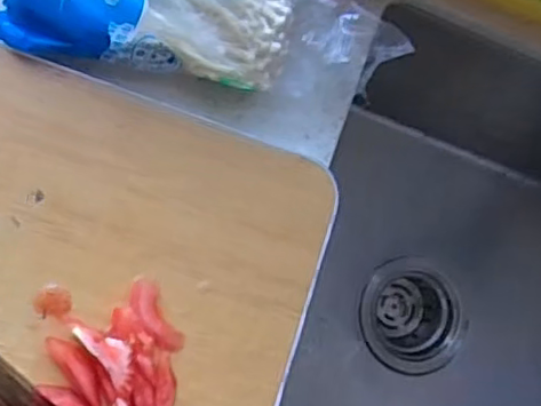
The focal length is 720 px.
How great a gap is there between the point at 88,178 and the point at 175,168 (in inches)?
1.96

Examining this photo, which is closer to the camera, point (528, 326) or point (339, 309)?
point (339, 309)

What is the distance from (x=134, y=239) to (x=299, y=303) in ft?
0.341

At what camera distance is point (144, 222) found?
0.407 metres

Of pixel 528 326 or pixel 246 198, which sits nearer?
pixel 246 198

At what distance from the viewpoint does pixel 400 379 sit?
69.1cm

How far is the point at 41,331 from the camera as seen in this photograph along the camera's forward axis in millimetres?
394

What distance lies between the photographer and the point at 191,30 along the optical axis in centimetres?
39.4

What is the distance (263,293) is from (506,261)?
490 mm

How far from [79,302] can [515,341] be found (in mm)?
535

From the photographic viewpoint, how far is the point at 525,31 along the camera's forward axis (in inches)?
19.54

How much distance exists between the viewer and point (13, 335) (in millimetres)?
390

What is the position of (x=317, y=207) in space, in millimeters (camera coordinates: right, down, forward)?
(28, 3, 430)

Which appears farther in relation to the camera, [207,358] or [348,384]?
[348,384]

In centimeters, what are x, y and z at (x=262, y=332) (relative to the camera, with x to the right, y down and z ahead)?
(-0.5, 7.5, 42.4)

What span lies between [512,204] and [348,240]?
10.70 inches

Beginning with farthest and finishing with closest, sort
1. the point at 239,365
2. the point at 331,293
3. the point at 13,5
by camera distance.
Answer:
the point at 331,293 > the point at 239,365 > the point at 13,5

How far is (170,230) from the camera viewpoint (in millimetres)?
409

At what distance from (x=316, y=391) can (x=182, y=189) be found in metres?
0.318

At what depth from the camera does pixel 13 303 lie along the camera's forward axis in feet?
1.283

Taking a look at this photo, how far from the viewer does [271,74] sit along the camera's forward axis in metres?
0.416

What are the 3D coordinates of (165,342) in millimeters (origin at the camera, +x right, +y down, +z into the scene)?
(-60, 79, 405)

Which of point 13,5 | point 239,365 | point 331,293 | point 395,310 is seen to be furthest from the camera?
point 395,310
